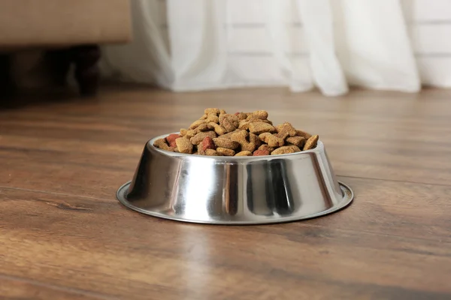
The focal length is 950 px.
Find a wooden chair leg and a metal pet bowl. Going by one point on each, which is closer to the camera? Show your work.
Wooden chair leg: at (86, 68), depth ≈ 182.8 cm
Metal pet bowl: at (234, 187), depth ≈ 83.2 cm
Comparison: 83.2 < 182.8
Answer: metal pet bowl
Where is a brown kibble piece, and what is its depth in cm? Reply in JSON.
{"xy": [286, 150], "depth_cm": 86.6}
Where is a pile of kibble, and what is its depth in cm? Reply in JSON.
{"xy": [237, 136], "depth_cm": 87.1}
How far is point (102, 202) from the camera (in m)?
0.91
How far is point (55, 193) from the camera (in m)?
0.94
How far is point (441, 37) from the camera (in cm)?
185.0
